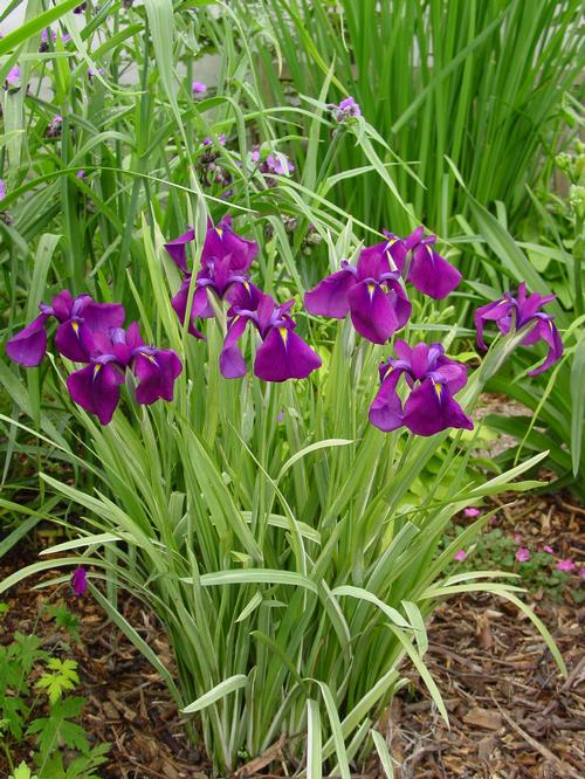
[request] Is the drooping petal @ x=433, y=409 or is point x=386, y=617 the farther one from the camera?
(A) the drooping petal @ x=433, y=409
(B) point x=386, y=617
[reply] B
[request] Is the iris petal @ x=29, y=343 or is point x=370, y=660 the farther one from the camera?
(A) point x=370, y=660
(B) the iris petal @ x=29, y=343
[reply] A
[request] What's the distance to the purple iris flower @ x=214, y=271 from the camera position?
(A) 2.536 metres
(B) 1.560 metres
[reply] B
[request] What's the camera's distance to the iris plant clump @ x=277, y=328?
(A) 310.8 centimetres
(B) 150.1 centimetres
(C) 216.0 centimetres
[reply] B
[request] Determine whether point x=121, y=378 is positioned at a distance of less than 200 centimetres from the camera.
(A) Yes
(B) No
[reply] A
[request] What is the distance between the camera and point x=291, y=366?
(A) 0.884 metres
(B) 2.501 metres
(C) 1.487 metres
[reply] C
